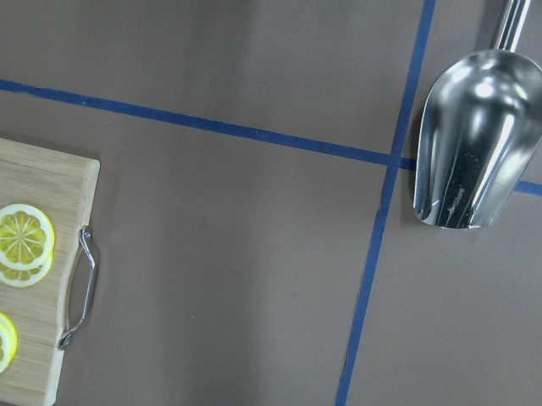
Prompt: Is the spot at pixel [55, 151] at less than 200 mm from the camera? True or false?
Response: false

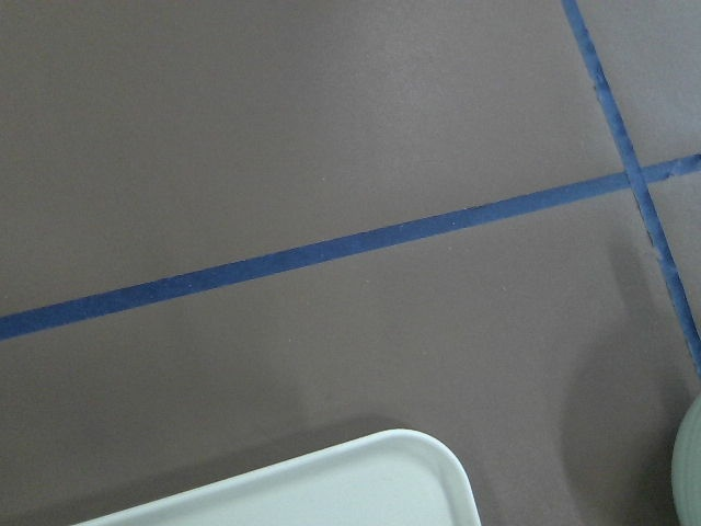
Prompt: Is the spot at pixel [152, 395] at less than 100 mm from the camera? True or false?
Response: false

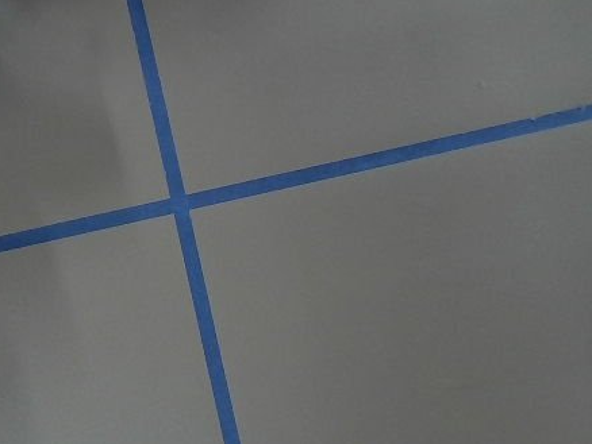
Prompt: Is the spot at pixel [291, 443] at less than 880 mm from the camera? True or false?
Response: true

